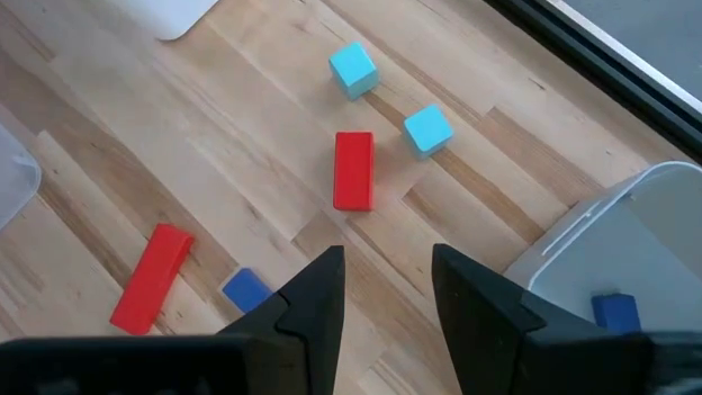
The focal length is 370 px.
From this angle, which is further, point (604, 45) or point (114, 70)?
point (114, 70)

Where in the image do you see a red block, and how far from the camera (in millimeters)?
(351, 169), 286 millimeters

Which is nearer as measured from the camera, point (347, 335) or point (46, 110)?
point (347, 335)

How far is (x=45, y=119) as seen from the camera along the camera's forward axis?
0.352m

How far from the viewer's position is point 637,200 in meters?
0.274

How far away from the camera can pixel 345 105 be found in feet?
1.072

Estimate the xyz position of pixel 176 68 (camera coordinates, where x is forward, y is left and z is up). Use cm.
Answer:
(34.7, 16.6, 12.3)

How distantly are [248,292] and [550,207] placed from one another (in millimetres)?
259

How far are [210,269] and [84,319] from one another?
0.394 ft

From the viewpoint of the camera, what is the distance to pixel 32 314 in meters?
0.325

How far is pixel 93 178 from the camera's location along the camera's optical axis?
338 mm

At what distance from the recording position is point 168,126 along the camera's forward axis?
339mm

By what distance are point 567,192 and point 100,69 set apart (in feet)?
1.456

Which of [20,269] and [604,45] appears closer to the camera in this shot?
[604,45]

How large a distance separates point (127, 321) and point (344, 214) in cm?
20.0

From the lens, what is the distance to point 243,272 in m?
0.302

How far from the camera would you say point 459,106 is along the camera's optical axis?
31.7 cm

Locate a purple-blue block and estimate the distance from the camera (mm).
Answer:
(612, 311), 269 mm

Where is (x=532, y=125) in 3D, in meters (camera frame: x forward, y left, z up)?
(0.308, -0.157, 0.062)
